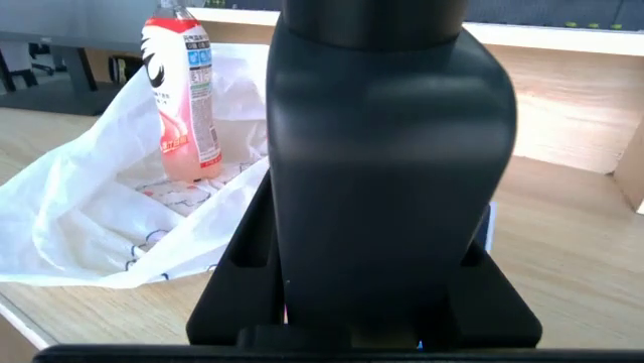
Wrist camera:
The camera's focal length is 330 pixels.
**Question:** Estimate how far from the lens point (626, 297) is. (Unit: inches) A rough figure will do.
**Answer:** The camera is 11 in from point (626, 297).

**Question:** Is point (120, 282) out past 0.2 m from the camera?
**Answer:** Yes

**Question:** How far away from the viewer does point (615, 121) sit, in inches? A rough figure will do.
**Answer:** It's about 17 in away.

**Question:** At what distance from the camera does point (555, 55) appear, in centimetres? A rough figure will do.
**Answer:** I'd say 43 cm.

